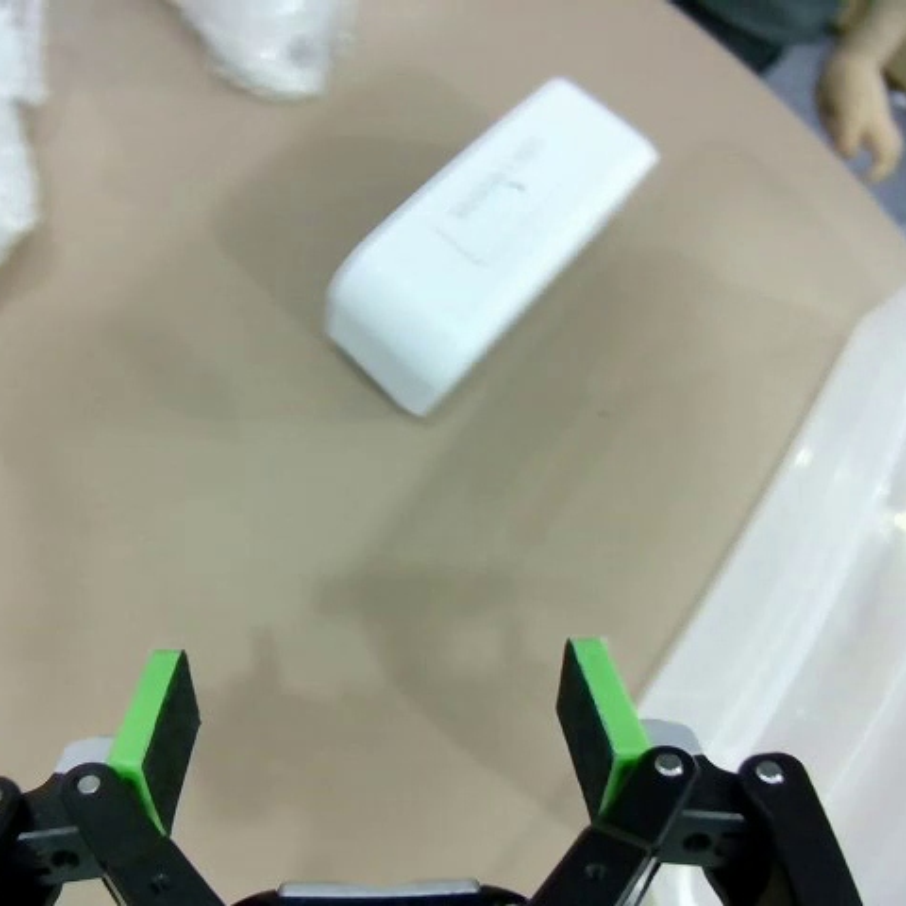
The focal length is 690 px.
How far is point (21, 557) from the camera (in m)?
0.250
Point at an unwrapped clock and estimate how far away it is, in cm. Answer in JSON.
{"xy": [489, 242], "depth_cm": 21.0}
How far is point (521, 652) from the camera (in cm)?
26.7
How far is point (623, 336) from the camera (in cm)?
28.9
